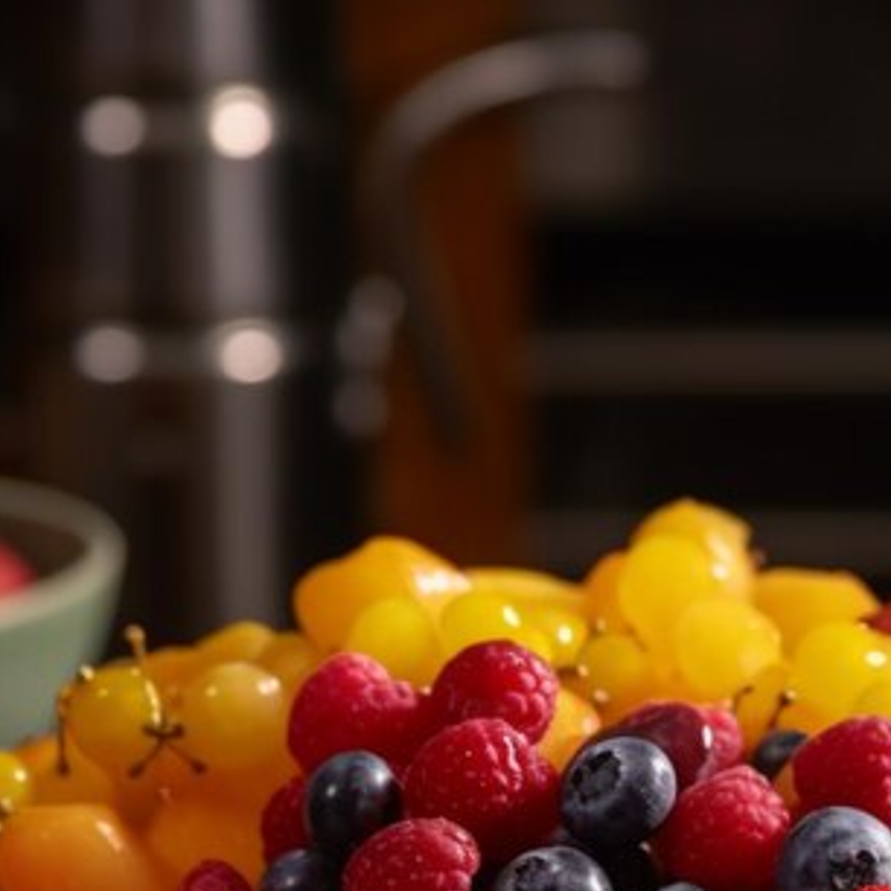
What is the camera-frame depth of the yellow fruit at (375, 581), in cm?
78.5
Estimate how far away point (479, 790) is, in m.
0.70
